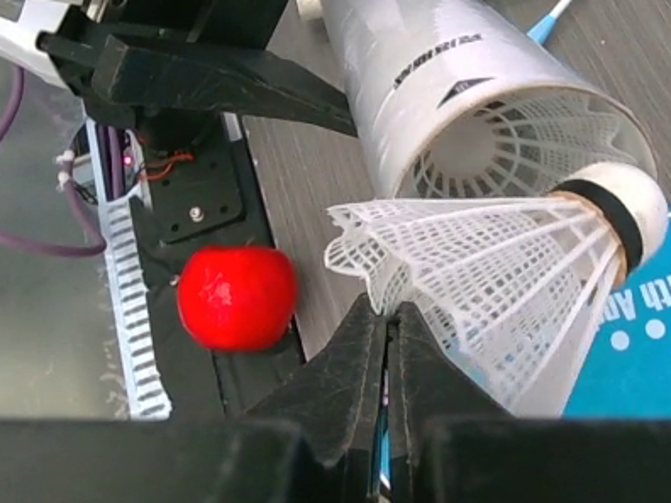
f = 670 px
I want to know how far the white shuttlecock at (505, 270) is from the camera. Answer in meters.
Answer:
Looks like 0.125 meters.
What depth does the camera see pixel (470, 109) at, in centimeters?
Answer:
I'd say 13.9 centimeters.
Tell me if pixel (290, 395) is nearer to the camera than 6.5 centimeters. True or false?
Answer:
false
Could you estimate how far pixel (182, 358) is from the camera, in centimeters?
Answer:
The depth is 48.6 centimeters.
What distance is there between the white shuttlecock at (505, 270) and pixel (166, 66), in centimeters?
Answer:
That's roughly 15.5 centimeters.
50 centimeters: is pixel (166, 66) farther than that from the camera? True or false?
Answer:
false
